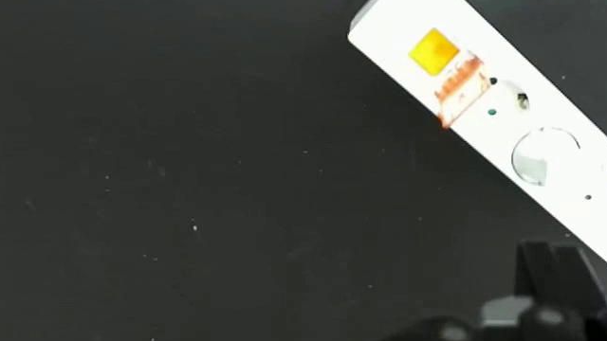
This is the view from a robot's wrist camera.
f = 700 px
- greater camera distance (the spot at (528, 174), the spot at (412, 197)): The spot at (412, 197).
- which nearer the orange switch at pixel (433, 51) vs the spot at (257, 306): The orange switch at pixel (433, 51).
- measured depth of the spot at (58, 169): 490 millimeters.
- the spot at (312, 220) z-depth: 477 millimeters.
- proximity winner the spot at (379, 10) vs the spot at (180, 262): The spot at (379, 10).
